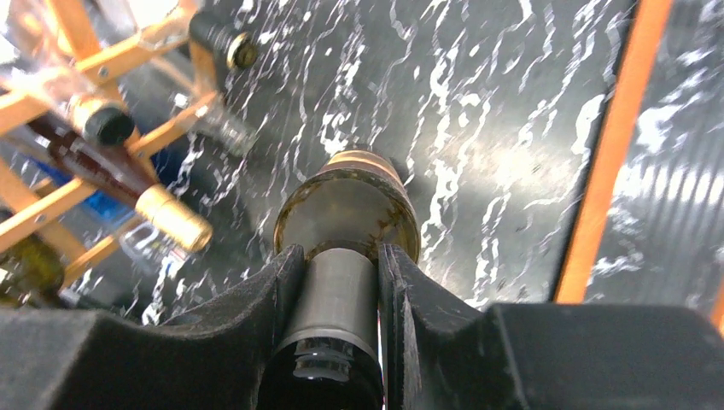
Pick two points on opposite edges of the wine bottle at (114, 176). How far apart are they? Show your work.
Actual size ≈ 3.8 cm
Edges: (105, 192), (128, 154)
Size in pixels = √((128 - 105)² + (192 - 154)²) = 44 px
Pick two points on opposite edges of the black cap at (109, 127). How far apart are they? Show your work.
Actual size ≈ 2.5 cm
Edges: (109, 107), (109, 144)
Size in pixels = 144 - 107 = 37 px
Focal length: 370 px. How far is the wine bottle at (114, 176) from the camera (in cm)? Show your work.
Distance = focal length · actual size / size in pixels = 370 · 3.8 / 44 = 32.0 cm
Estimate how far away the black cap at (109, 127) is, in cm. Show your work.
Distance = focal length · actual size / size in pixels = 370 · 2.5 / 37 = 25.0 cm
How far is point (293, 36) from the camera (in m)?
0.420
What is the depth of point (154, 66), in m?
0.360
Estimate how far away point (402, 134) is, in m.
0.392
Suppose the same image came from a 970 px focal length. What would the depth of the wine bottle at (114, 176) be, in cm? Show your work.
Distance = focal length · actual size / size in pixels = 970 · 3.8 / 44 = 83.8 cm
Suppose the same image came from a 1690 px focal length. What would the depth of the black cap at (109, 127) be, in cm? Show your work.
Distance = focal length · actual size / size in pixels = 1690 · 2.5 / 37 = 114.2 cm
